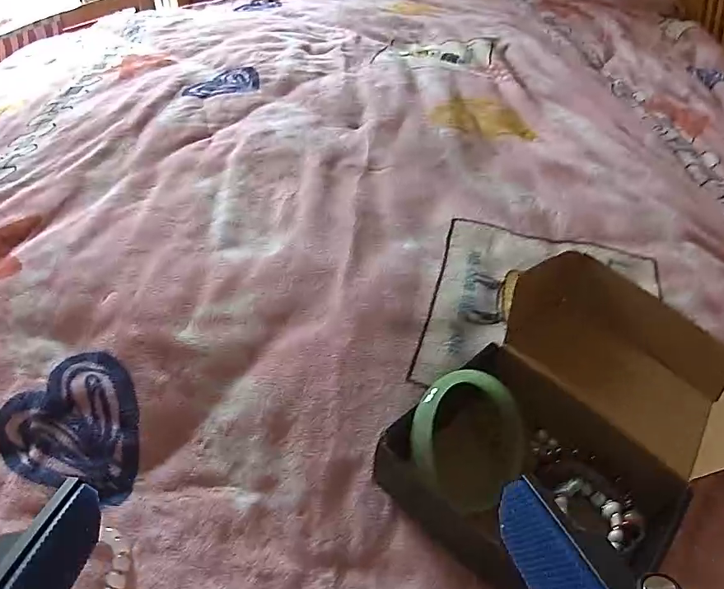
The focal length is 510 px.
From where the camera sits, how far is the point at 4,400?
0.293m

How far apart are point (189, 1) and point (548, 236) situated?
2.317 metres

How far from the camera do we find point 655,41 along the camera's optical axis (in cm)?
87.5

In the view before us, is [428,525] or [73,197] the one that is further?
[73,197]

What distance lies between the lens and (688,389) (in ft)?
0.974

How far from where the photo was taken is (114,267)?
384 mm

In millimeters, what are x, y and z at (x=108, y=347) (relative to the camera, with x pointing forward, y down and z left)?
(325, 35, 179)

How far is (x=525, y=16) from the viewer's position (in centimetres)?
93.8

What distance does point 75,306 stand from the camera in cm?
35.3

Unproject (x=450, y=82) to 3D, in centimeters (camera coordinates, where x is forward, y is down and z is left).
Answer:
(64.6, -28.9, -12.6)

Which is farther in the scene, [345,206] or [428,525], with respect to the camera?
[345,206]

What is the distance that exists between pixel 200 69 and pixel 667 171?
27.41 inches

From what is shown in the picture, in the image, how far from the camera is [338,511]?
0.820 feet

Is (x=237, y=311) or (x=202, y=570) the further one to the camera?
(x=237, y=311)

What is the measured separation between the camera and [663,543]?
0.191m

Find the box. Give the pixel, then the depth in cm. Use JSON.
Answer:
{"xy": [449, 520], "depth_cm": 21.4}

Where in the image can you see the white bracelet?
(113,586)

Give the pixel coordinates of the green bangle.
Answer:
(454, 389)

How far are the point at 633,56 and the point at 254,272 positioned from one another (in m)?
0.886

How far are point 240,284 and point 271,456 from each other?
0.140 m
